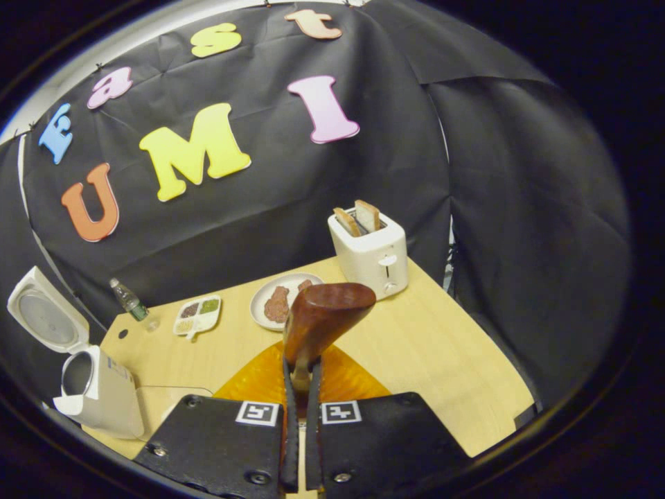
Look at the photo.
Find the depth of the spot at (x=155, y=194). Answer in inches.
=> around 21.9 inches
Estimate how far from the lens the spot at (x=177, y=120) is. Answer in inches.
=> around 19.1 inches
is the camera less than 41 inches away from the spot at (x=451, y=119)
Yes or no?
=> yes
Where along the depth axis is the spot at (x=234, y=161), counting from the camera? Answer in inches.
=> around 24.0 inches
So how far away from us is the spot at (x=328, y=98) in this picture? Answer in inches.
=> around 23.1 inches
Find the distance between the spot at (x=342, y=272) and the spot at (x=234, y=161). Answer in inches.
=> around 20.4 inches
